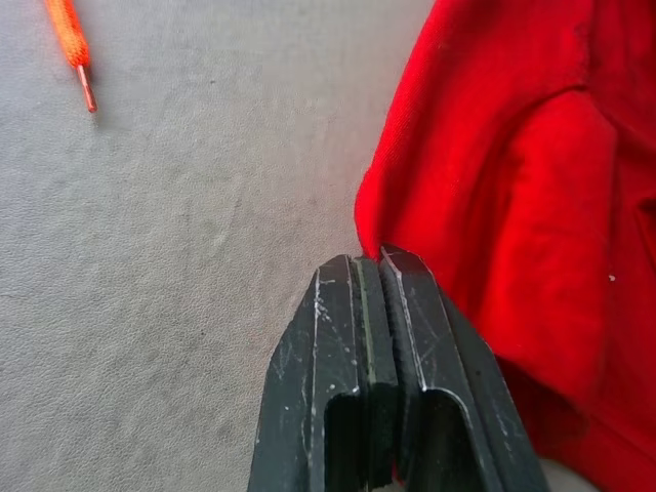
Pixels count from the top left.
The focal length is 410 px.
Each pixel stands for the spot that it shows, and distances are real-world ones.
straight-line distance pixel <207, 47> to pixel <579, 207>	13 centimeters
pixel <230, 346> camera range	10 centimeters
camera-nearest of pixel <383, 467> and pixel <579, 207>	Pixel <383, 467>
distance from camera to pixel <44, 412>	9 centimeters
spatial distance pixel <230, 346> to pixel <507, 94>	13 centimeters
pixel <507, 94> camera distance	15 centimeters
